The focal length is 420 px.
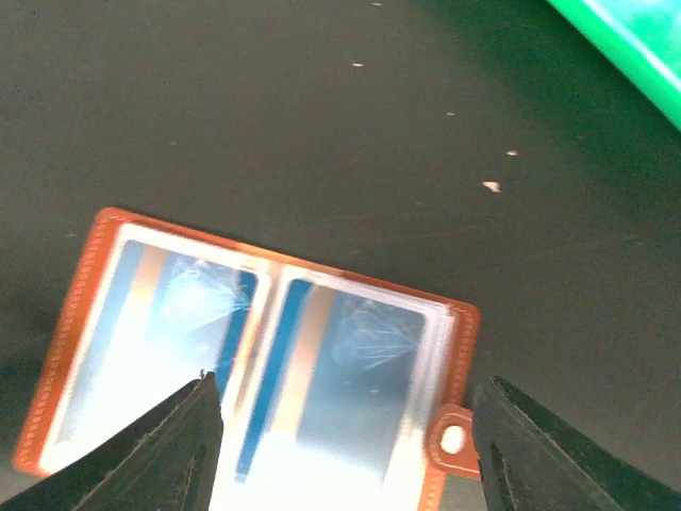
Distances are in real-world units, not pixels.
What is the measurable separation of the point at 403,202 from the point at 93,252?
0.427 feet

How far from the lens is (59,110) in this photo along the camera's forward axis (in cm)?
17.9

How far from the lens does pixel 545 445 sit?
64mm

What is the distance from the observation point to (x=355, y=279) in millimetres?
171

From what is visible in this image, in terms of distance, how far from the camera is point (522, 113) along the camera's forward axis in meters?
0.18

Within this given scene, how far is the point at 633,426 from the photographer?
16.5cm

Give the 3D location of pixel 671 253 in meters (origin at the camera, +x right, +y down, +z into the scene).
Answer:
(0.143, -0.001, 0.176)

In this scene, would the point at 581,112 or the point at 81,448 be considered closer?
the point at 81,448

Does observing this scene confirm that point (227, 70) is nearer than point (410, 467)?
No

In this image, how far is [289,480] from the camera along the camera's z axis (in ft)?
0.51

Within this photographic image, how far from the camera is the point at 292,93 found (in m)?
0.18

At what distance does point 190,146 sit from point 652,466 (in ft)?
0.75

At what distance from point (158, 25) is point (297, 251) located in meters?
0.12

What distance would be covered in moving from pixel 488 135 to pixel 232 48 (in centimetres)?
12.1

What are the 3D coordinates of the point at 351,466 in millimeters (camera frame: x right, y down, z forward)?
(6, 80, 158)

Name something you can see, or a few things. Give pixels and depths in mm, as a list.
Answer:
- card holder [255, 357]: 163 mm

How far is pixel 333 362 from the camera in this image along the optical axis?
164 mm
